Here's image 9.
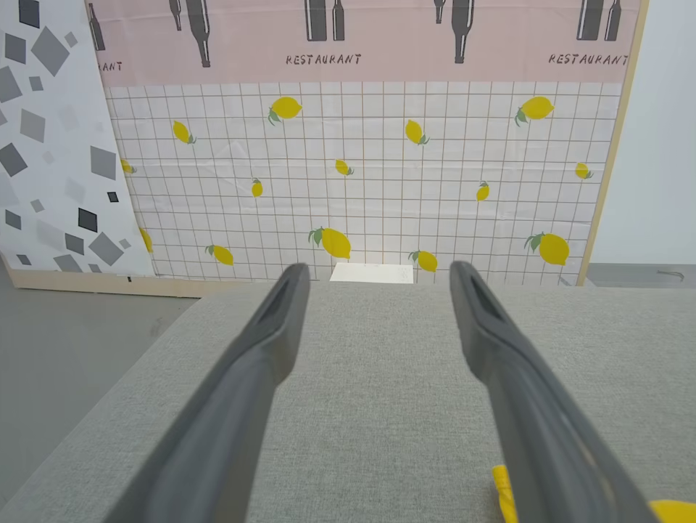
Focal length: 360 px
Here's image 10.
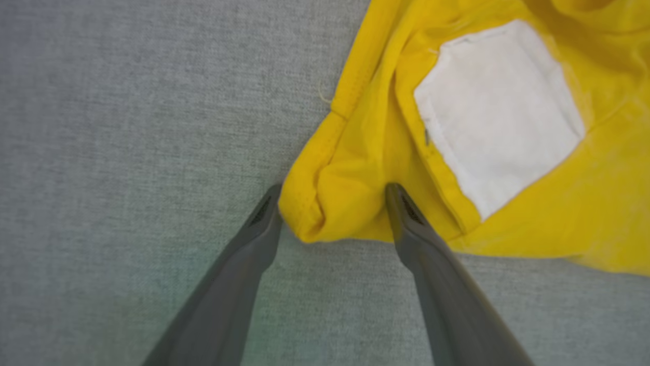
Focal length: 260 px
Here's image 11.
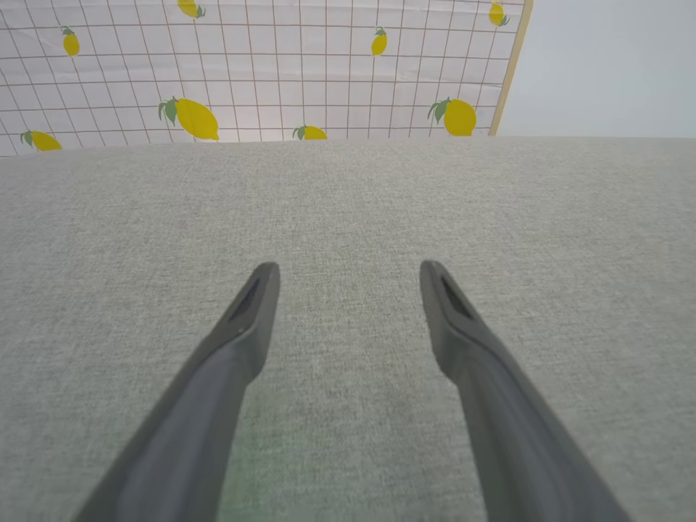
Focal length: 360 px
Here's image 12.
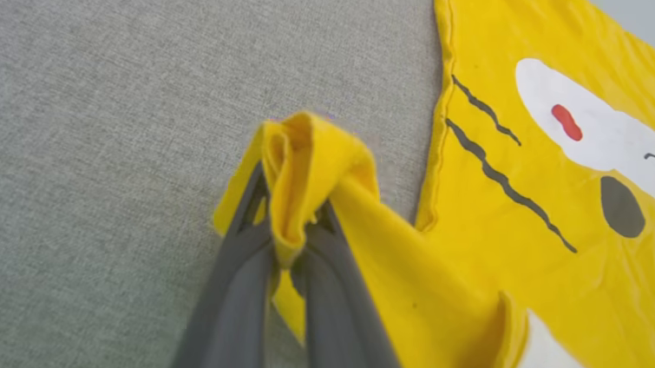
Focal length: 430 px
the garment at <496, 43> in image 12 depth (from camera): 10.5 inches
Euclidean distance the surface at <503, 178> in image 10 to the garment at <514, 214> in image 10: 0.5 inches
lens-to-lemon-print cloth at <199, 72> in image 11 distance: 26.3 inches
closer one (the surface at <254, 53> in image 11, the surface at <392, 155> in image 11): the surface at <392, 155> in image 11
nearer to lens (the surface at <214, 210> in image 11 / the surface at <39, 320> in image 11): the surface at <39, 320> in image 11
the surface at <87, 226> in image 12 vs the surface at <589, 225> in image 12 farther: the surface at <589, 225> in image 12
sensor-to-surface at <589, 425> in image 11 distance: 4.5 inches
